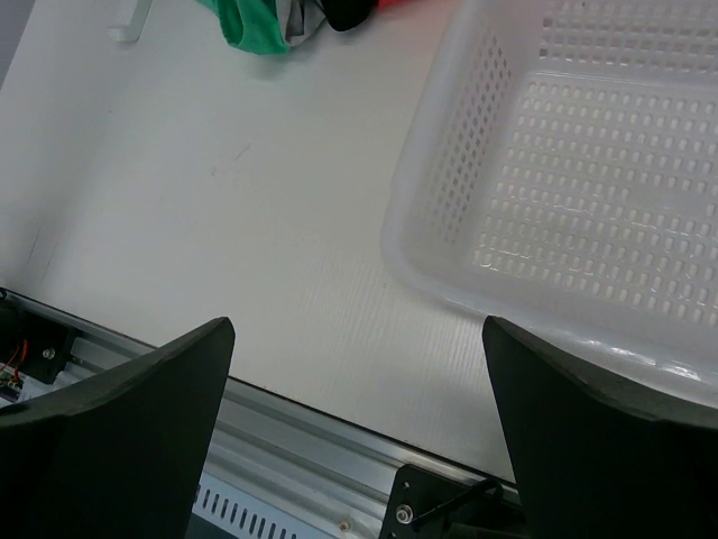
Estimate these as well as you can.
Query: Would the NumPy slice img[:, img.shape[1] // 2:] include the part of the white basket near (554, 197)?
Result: yes
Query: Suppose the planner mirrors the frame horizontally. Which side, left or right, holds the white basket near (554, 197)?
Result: left
